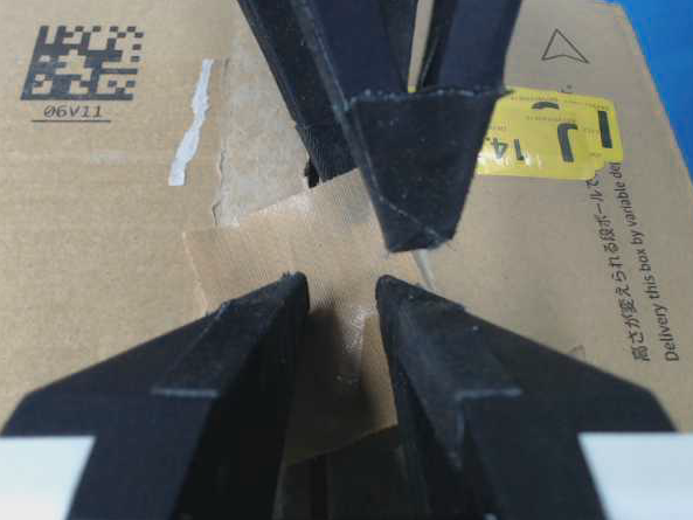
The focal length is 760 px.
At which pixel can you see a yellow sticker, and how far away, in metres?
(551,131), 0.209 metres

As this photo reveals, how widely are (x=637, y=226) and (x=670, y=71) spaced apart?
23.4cm

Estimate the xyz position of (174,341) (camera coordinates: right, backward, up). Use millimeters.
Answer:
(-24, -105, -11)

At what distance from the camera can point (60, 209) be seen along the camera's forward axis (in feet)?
0.604

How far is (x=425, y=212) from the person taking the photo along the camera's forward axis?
0.116 meters

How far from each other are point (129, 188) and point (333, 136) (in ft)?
0.197

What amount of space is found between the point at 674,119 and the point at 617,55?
15.9 cm

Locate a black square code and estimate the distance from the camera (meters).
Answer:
[81,60], 0.212 meters

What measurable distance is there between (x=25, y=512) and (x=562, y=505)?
1.84 inches

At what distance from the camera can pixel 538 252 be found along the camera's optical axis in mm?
186

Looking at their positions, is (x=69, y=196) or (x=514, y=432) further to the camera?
(x=69, y=196)

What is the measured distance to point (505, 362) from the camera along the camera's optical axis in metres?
0.095

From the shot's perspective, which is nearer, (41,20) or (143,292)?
(143,292)

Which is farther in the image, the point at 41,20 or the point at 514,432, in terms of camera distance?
the point at 41,20

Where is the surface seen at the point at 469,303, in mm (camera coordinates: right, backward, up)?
(28, -176, -10)

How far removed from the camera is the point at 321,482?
16.2 cm

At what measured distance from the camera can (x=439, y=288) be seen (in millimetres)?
177

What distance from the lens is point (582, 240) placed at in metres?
0.189

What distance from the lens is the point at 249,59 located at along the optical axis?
214 mm
